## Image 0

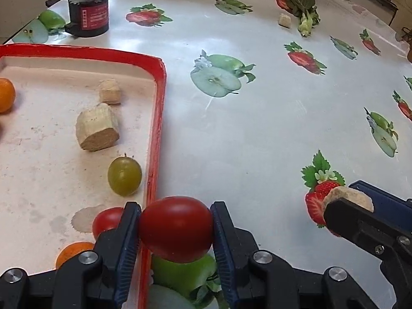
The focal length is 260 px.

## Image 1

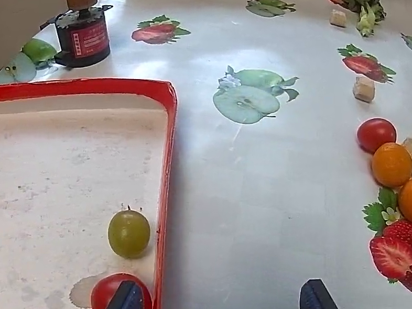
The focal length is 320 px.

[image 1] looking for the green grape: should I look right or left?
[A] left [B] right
A
